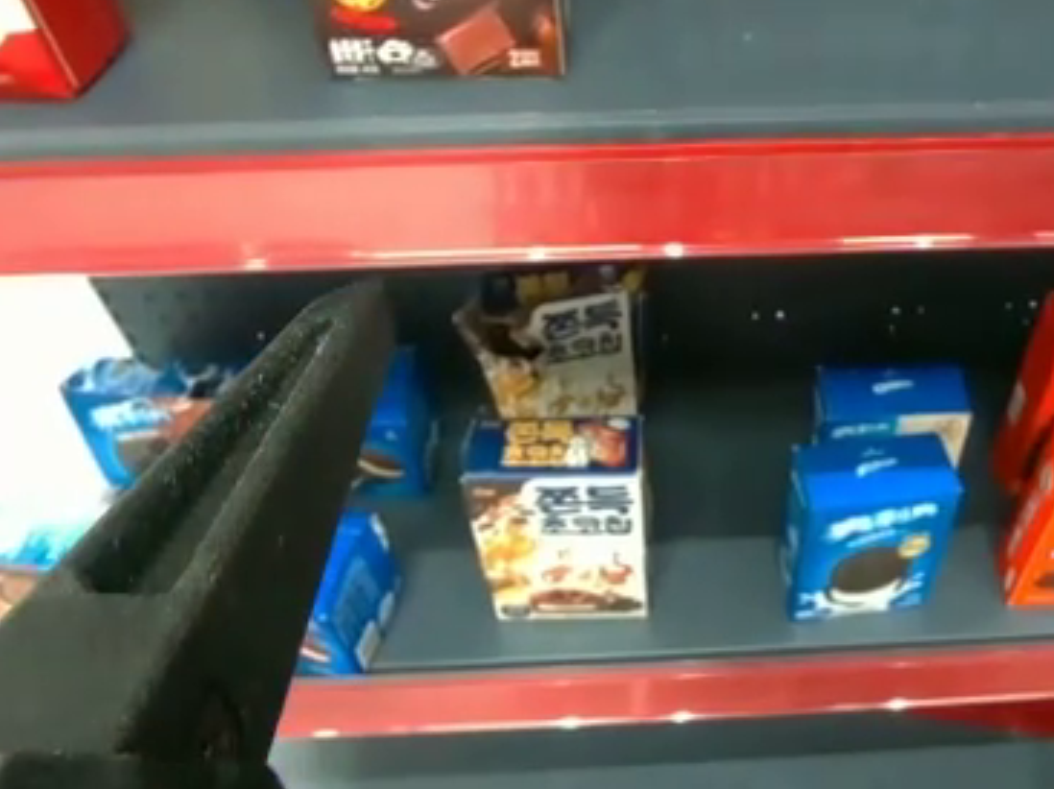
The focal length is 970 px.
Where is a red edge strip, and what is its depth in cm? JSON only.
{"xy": [358, 208], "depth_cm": 33.8}
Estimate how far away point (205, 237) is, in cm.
34.4
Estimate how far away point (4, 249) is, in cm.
34.7
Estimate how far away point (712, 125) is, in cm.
33.6
